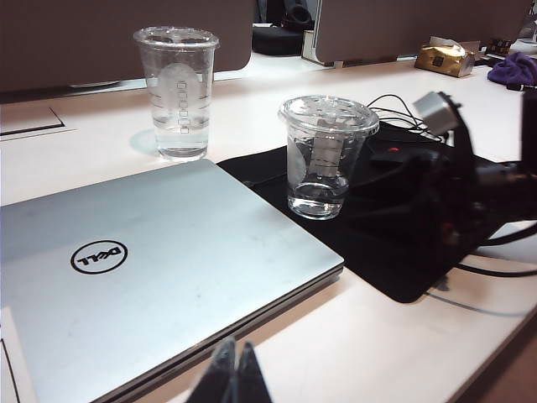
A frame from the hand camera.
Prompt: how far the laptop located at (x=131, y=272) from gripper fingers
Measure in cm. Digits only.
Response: 21.6

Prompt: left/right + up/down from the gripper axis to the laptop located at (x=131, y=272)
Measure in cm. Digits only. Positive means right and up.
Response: [-10.0, -10.5]

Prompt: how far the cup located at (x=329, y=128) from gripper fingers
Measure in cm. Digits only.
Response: 26.4

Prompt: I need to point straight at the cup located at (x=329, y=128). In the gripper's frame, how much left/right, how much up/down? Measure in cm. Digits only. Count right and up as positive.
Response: [5.4, -2.5]

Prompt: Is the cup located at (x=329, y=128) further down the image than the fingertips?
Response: no

